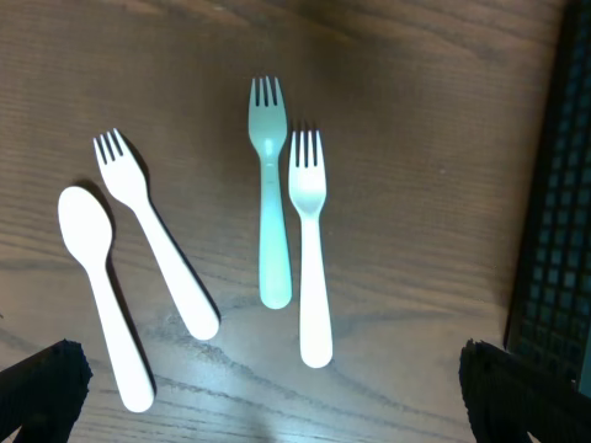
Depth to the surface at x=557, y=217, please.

25.3 centimetres

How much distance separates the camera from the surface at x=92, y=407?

27.0 centimetres

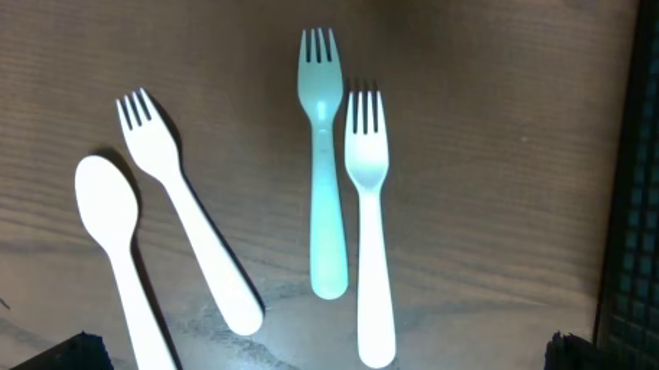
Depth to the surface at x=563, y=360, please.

8.9 centimetres

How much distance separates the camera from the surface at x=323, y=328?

27.9 centimetres

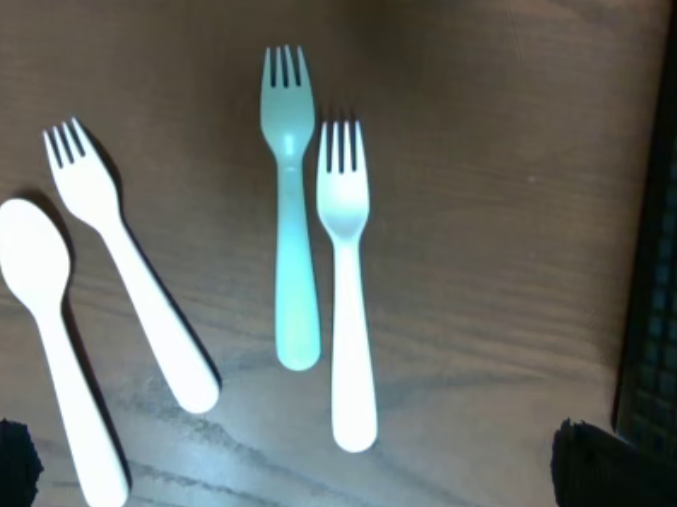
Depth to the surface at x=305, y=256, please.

27.6 centimetres

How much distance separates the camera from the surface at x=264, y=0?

27.5 centimetres

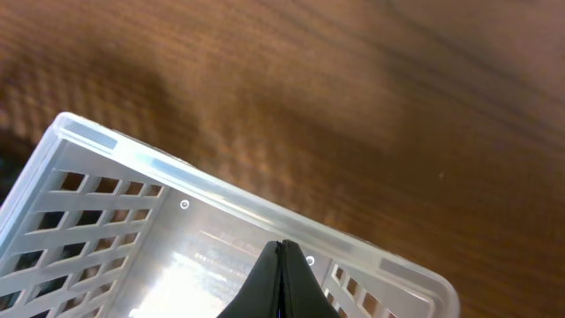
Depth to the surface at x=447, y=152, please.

17.5 centimetres

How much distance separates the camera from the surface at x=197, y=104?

17.6 centimetres

